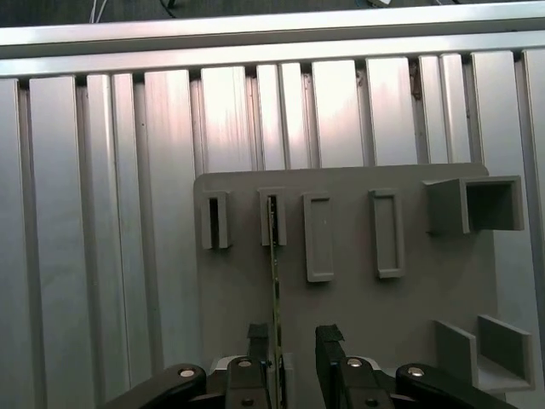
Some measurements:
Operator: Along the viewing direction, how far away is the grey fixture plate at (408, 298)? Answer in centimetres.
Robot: 23.0 centimetres
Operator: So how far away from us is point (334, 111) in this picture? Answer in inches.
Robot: 9.5 inches
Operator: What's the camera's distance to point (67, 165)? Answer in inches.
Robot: 9.2 inches
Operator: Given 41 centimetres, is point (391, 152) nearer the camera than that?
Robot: yes
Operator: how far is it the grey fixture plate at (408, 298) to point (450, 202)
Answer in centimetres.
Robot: 7.2 centimetres
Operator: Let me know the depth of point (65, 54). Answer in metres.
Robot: 0.237 metres
